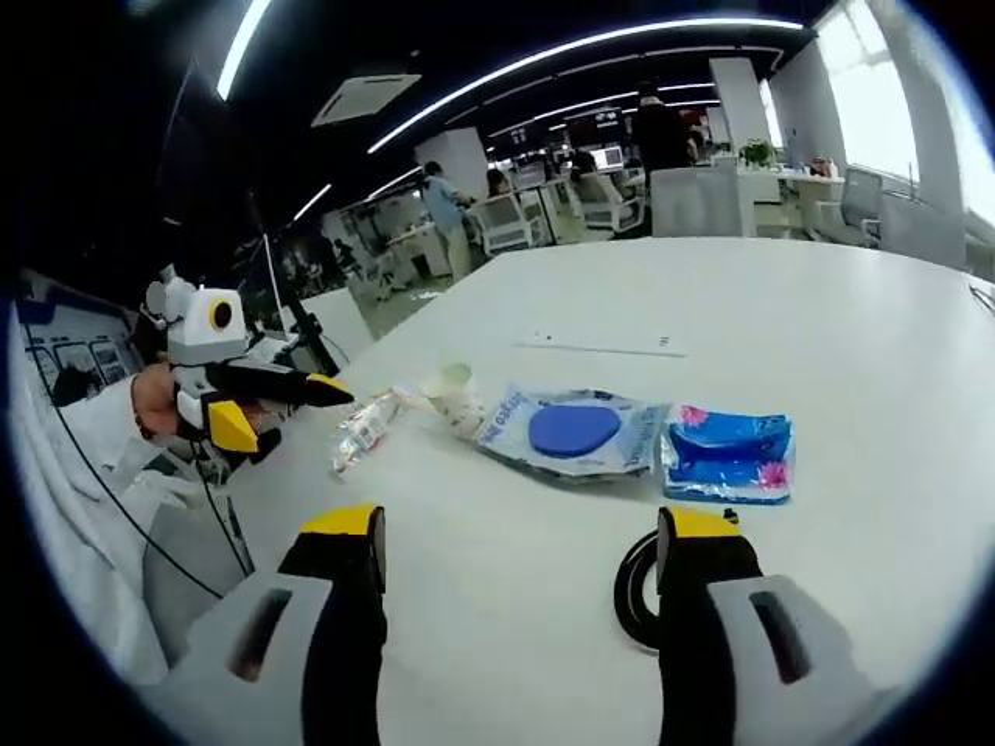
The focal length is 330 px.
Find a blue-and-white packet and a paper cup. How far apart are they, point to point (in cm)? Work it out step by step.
Blue-and-white packet: at (627, 454), depth ≈ 28.4 cm
Paper cup: at (464, 404), depth ≈ 37.7 cm
Offset across the image ≈ 16.7 cm
Depth offset = 37.7 − 28.4 = 9.3 cm
Distance = √(offset across the image² + depth offset²) = √(16.7² + 9.3²) = 19.1 cm
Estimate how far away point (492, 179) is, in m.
2.902
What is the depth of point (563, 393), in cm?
40.9
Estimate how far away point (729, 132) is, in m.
3.405
